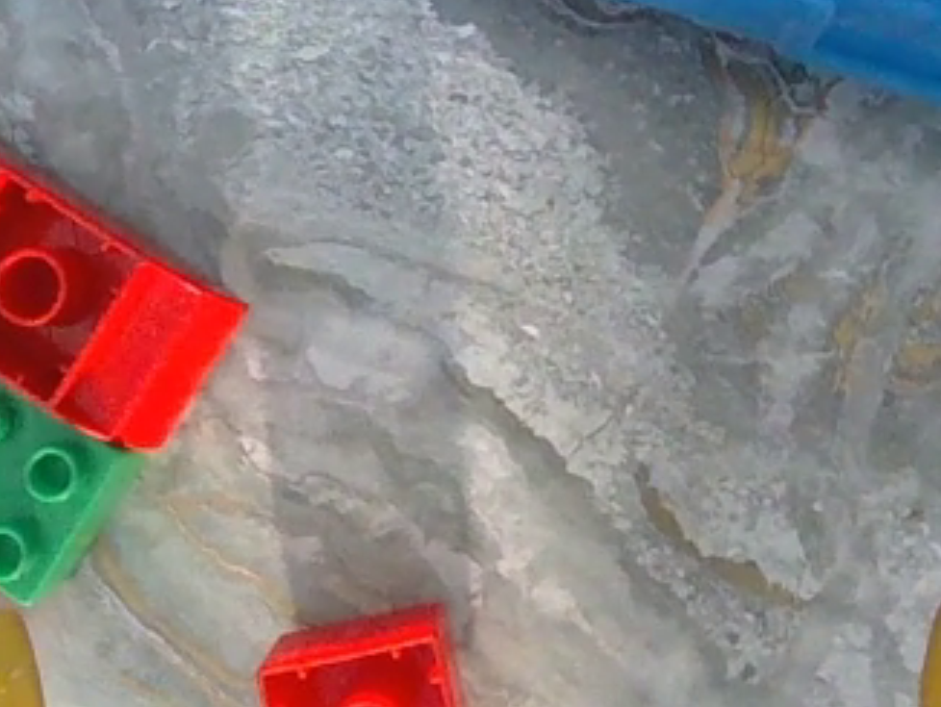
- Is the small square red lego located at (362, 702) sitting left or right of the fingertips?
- Left!
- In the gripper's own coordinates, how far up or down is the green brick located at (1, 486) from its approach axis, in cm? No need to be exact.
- For the arm to point straight at the green brick located at (1, 486), its up/down shift in the gripper frame is 5 centimetres down.
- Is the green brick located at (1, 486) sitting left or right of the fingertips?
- Left!
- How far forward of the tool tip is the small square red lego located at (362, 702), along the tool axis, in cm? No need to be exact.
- About 7 centimetres along the axis.
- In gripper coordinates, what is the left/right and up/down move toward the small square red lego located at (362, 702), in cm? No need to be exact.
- The gripper should go 2 centimetres left and 8 centimetres down.
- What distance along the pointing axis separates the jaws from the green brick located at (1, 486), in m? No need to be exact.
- It's 0.09 metres.
